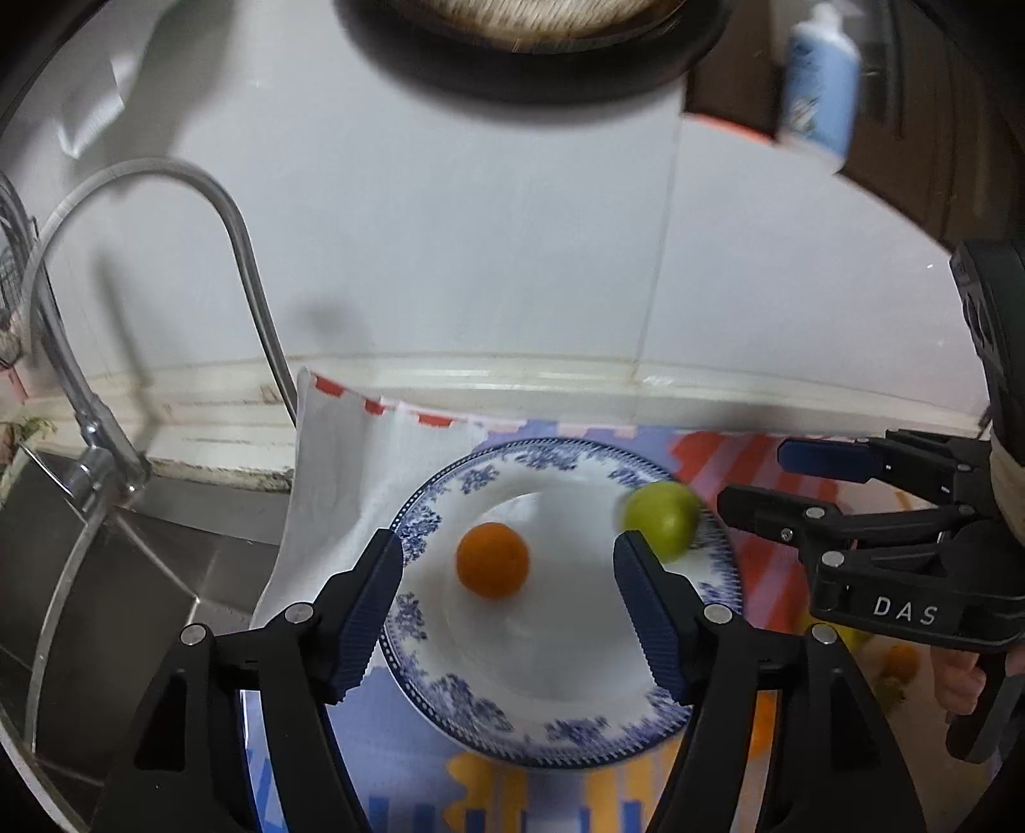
Query: If a cursor moved straight across the picture from right to left, would it pass the faucet before the orange at <492, 559>?
Result: No.
Query: To crop the orange at <492, 559> out of this picture while leaving the faucet in, which edge, right or left, should the crop come from?
Result: Right.
Query: If the faucet and the orange at <492, 559> swapped places, would the faucet end up closer to the camera than it is now?
Result: No.
Query: After applying np.flipud to the image, which would appear lower, the orange at <492, 559> or the faucet?
Result: The faucet.
Query: If a depth cutoff kept only the closer of the faucet and the orange at <492, 559>, would the faucet be kept?
Result: Yes.
